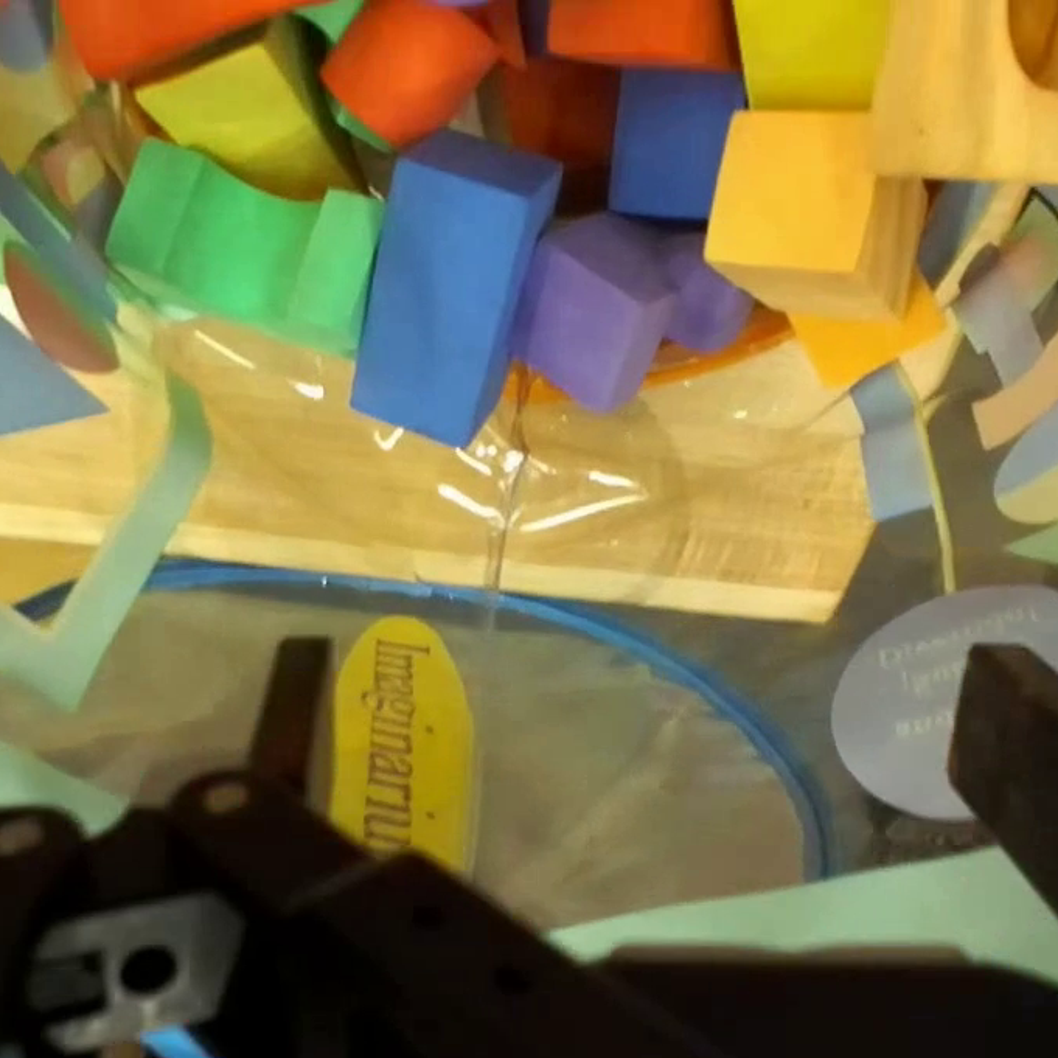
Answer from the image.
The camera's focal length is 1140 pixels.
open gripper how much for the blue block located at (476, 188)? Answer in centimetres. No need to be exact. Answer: about 4 centimetres
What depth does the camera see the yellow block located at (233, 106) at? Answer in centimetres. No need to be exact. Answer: about 30 centimetres
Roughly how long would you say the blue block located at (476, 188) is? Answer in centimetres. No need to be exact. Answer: about 8 centimetres
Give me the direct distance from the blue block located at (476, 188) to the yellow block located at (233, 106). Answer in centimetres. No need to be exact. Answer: about 7 centimetres
